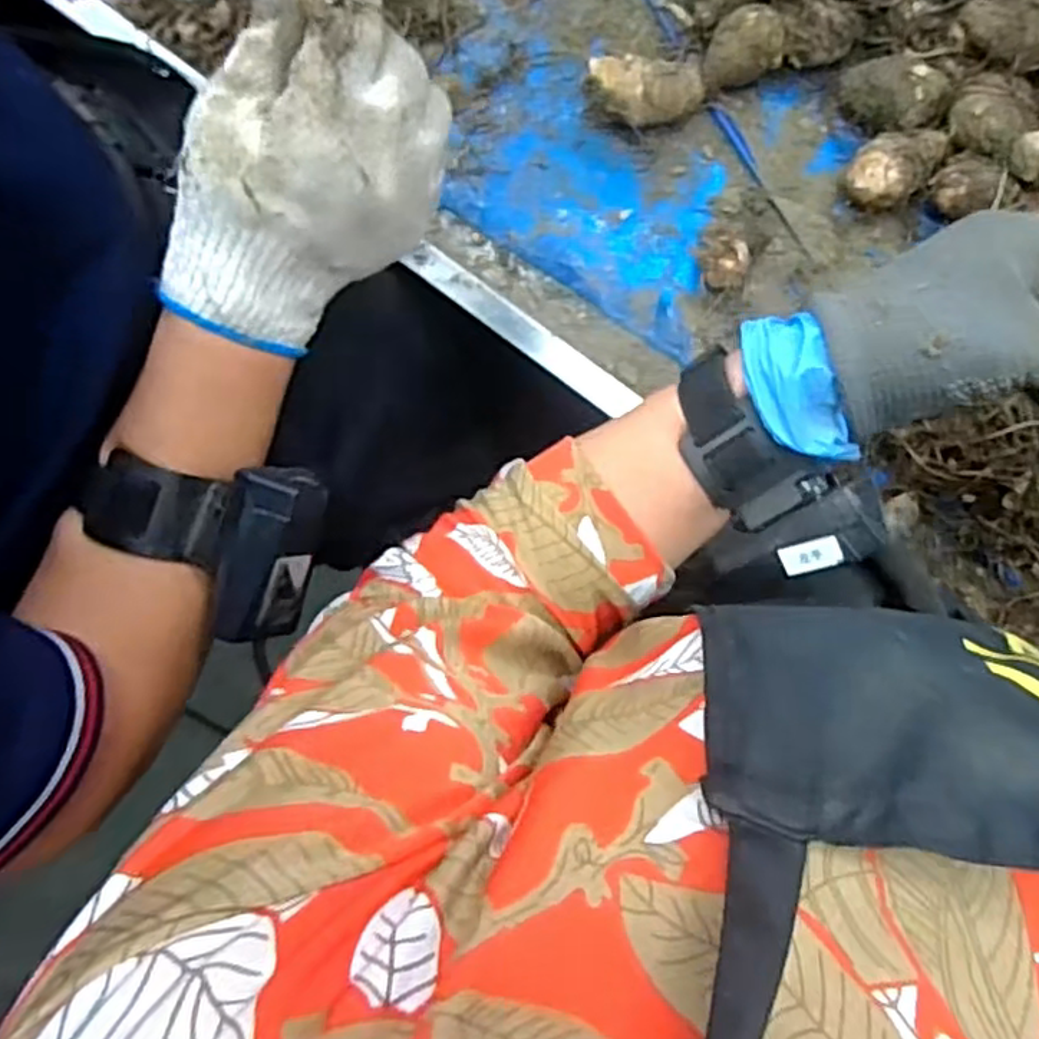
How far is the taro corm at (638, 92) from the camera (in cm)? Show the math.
Edges: (585, 86), (705, 99)
Real size: about 7.3 cm
Size in pixels = sqrt((705 - 585)^2 + (99 - 86)^2) = 121 px
Focal length: about 850 px
Depth = focal length * real size / size in pixels = 850 * 7.3 / 121 = 51.3 cm
